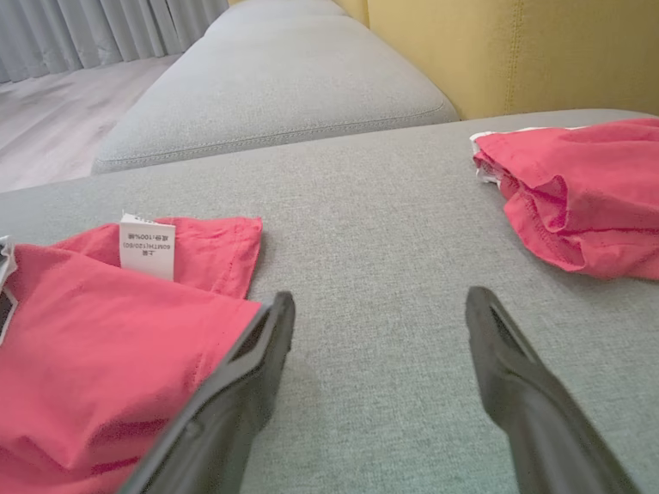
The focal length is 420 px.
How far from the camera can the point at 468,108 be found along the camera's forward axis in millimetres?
651

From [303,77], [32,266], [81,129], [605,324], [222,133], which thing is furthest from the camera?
[81,129]

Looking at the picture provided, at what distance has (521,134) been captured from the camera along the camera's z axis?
28.6 centimetres

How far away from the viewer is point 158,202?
34.4 cm

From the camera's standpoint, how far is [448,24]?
686 mm

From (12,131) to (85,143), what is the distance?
2.026 feet

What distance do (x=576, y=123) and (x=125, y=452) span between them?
1.525 feet

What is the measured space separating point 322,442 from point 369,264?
0.347 feet

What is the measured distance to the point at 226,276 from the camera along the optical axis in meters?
0.24

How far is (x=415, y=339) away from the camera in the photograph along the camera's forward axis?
196 millimetres

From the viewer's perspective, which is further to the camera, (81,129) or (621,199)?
(81,129)

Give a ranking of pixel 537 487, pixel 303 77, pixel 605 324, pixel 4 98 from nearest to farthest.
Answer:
pixel 537 487, pixel 605 324, pixel 303 77, pixel 4 98

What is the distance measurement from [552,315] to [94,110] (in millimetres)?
2566

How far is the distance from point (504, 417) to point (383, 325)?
12.9cm

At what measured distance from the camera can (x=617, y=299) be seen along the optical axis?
0.20 metres

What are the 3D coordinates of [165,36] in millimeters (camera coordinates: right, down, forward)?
(-1225, -1582, 3394)

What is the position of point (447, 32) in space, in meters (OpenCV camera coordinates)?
(0.195, -0.354, 0.699)

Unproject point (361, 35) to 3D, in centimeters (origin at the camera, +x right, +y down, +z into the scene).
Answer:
(7.9, -50.7, 104.2)

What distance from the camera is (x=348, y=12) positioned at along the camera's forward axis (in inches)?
68.11

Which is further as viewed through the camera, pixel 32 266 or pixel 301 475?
pixel 32 266

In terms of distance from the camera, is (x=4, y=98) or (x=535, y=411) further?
(x=4, y=98)

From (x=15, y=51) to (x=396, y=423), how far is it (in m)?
4.22

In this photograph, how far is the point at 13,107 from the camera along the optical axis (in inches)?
102.85
